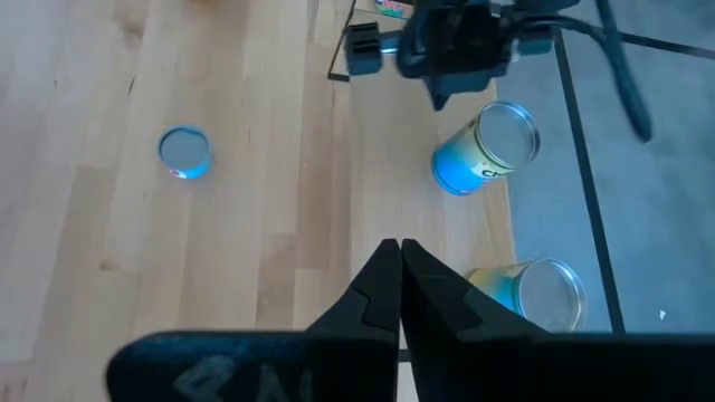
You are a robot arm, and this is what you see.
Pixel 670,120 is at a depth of 82.8 in.
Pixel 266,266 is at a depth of 19.1 in.
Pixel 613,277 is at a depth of 66.8 in.
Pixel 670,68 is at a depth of 88.0 in.
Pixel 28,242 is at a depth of 16.6 in.
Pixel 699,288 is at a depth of 71.2 in.
